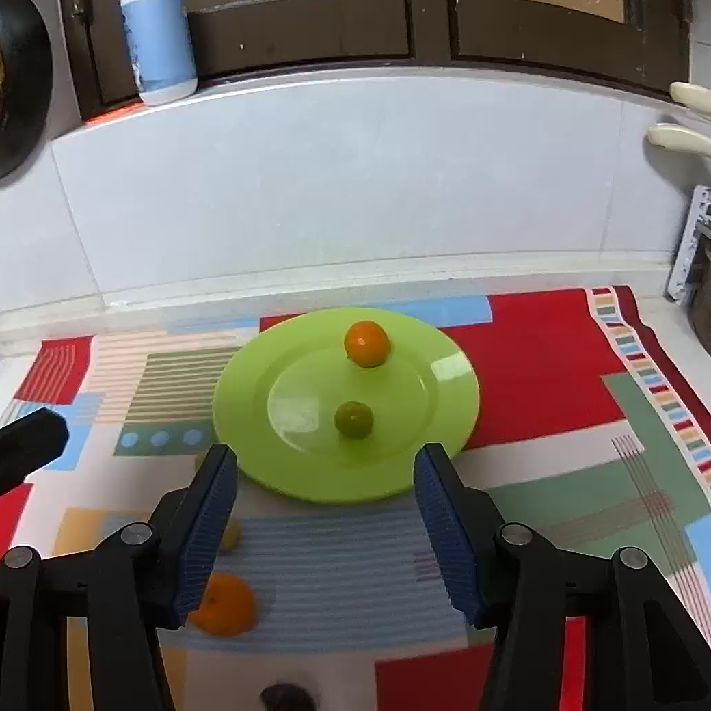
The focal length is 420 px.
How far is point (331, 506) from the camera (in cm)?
27.7
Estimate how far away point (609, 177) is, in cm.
35.7
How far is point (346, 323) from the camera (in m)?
0.415
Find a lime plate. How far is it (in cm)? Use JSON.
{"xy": [283, 386], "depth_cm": 36.9}
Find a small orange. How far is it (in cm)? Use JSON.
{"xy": [366, 342], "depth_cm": 36.3}
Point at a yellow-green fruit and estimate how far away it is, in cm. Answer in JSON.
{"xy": [351, 417], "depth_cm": 31.1}
